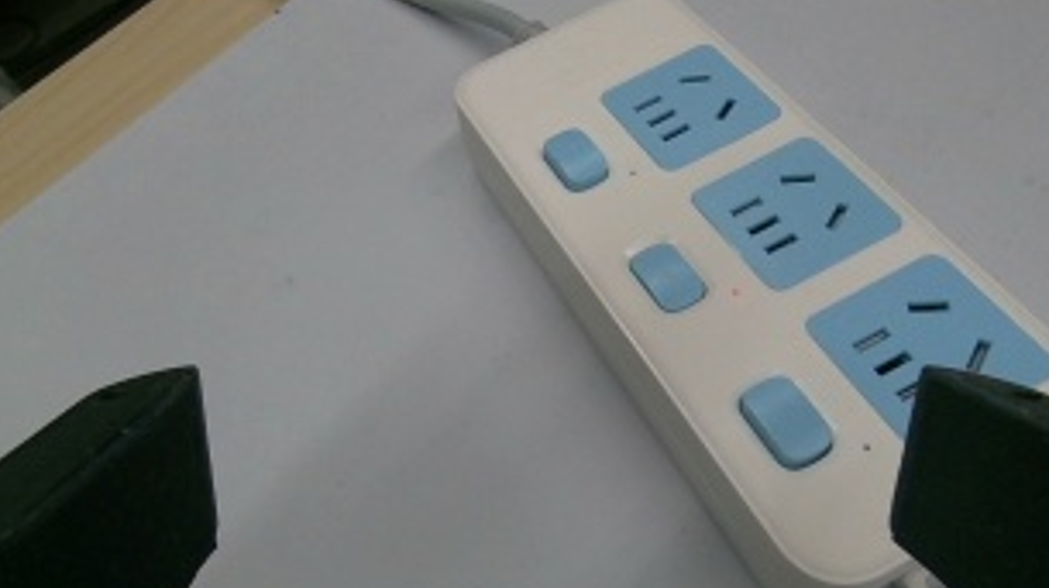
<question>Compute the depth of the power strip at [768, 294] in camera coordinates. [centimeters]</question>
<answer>16.2</answer>
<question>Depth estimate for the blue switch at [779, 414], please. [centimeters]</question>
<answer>14.7</answer>
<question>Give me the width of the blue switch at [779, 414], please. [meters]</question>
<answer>0.011</answer>
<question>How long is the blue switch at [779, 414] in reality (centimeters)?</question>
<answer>1.8</answer>
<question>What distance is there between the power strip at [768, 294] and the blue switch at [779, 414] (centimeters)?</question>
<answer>3.0</answer>
